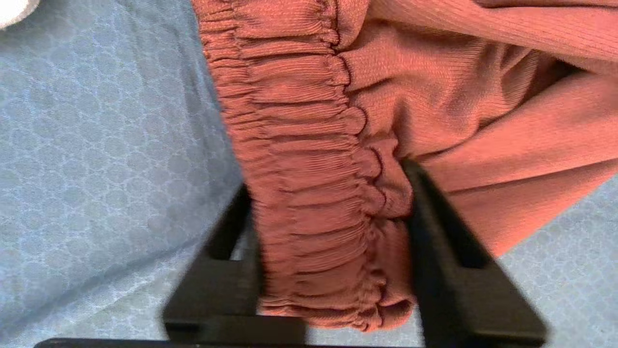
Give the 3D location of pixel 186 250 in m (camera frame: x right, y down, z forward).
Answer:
(-0.047, 0.027, 0.121)

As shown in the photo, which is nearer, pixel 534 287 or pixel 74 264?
pixel 74 264

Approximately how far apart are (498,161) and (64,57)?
0.489 feet

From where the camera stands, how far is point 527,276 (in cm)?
16.6

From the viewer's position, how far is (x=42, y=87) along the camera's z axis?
9.9 cm

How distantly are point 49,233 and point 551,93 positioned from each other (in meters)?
0.177

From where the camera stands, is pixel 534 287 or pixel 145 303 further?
pixel 534 287

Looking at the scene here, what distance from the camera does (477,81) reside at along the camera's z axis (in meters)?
0.099

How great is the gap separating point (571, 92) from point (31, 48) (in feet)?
0.572

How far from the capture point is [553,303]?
6.74 inches

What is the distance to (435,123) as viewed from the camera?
0.102 metres

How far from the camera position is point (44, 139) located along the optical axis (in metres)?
0.102

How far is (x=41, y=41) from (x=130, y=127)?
0.034m

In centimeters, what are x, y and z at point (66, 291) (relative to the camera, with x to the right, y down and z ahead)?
(-8.7, 4.1, 11.2)

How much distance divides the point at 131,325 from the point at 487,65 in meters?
0.159

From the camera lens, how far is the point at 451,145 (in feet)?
0.354

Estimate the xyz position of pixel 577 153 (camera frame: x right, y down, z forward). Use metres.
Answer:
(0.096, -0.009, 0.112)

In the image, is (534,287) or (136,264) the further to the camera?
(534,287)

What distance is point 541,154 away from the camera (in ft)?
0.368

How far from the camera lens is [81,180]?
10.6cm

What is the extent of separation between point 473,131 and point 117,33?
12.5 cm
